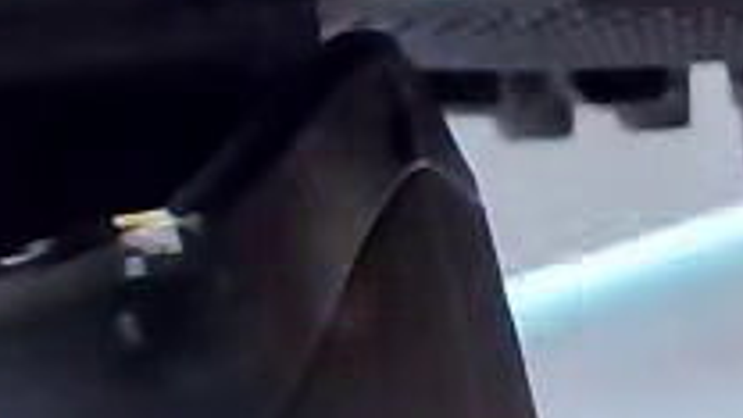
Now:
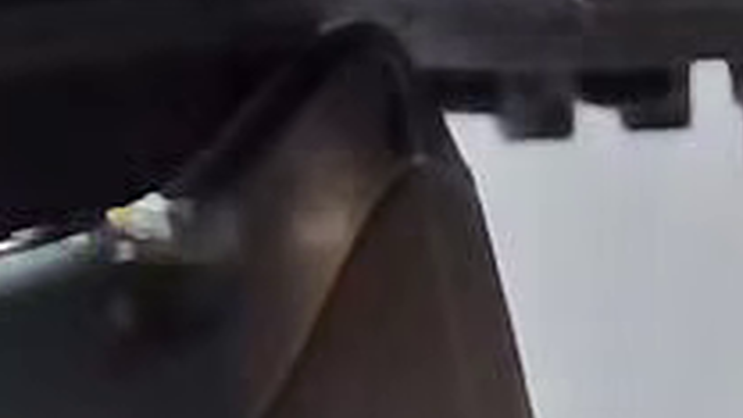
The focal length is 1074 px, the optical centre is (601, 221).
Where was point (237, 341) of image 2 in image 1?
on the gripper
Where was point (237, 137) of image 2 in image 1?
on the gripper
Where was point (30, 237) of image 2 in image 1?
on the gripper
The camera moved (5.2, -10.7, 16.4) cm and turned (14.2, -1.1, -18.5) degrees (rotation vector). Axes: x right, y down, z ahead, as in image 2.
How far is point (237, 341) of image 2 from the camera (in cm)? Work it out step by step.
Same point in image 1: it moves with the camera, so can't triangulate
Depth by eye ≈ 5.7 cm
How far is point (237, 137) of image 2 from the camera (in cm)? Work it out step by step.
Same point in image 1: it moves with the camera, so can't triangulate
Depth by eye ≈ 6.3 cm
